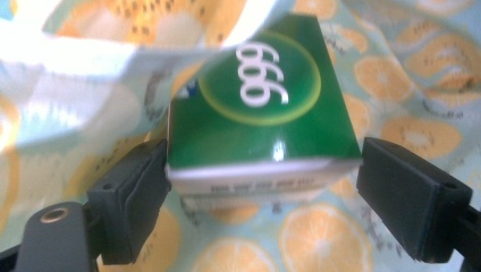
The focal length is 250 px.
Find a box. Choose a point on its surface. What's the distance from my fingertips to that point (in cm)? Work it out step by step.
Where the fingertips would meet: at (263, 150), depth: about 11.2 cm
Box: at (262, 144), depth: about 7.9 cm
Ahead = object depth - fingertip depth = 7.9 - 11.2 = -3.3 cm
Right of the fingertips: about -0.3 cm
Down from the fingertips: about -0.4 cm
Straight-line distance = sqrt(ahead^2 + right^2 + down^2) = sqrt((-3.3)^2 + (-0.3)^2 + (-0.4)^2) = 3.3 cm
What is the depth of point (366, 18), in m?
0.24
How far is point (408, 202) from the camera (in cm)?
6.9
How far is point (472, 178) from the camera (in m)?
0.16
